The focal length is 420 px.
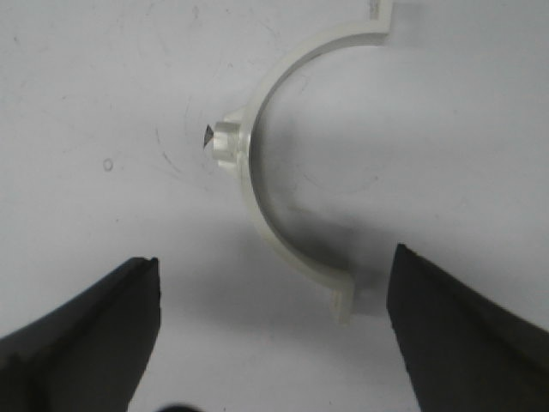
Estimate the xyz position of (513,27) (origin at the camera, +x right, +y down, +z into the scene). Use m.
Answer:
(0.113, -0.076, 0.201)

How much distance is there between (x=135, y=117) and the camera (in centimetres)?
20.7

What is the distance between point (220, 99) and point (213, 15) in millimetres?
40

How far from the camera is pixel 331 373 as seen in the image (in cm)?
21.1

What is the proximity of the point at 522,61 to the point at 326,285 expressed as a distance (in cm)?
14.1

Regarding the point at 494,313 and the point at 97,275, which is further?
the point at 97,275

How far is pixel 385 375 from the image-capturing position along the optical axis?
0.210 m

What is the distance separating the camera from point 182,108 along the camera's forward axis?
20.6 centimetres

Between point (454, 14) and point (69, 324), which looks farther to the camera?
point (454, 14)

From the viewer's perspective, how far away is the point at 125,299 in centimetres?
9.4

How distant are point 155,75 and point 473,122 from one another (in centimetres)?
15.5

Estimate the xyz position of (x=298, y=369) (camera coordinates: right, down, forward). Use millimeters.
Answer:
(11, 91, 211)

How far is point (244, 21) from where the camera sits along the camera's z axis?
0.670 ft

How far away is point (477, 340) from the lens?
0.257 ft

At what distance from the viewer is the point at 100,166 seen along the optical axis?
0.685 ft

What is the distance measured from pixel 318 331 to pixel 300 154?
0.289 ft

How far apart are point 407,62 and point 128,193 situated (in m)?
0.150

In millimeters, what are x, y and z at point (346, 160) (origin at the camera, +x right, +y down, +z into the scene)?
(35, -13, 206)

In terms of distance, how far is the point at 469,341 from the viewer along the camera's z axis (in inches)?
3.18

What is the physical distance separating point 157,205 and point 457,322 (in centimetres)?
15.7
